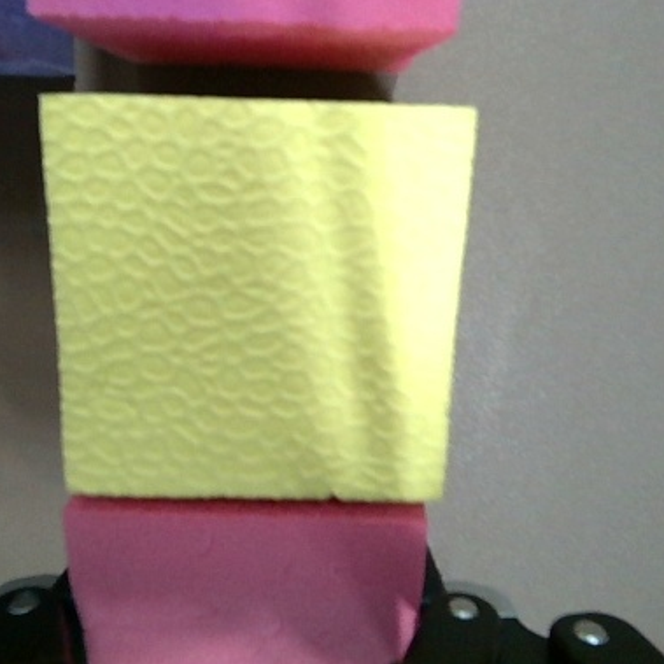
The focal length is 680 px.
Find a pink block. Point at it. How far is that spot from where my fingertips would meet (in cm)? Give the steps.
Where the fingertips would meet: pixel (264, 565), depth ≈ 16.4 cm
Pink block: pixel (228, 612), depth ≈ 11.0 cm
Forward = object depth - fingertip depth = 11.0 - 16.4 = -5.4 cm
Right of the fingertips ≈ -0.2 cm
Down from the fingertips ≈ -1.3 cm
Straight-line distance = √(forward² + right² + down²) = √((-5.4)² + (-0.2)² + (-1.3)²) = 5.6 cm
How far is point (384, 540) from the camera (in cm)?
10.6
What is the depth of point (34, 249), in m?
0.16
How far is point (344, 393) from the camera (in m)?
0.10
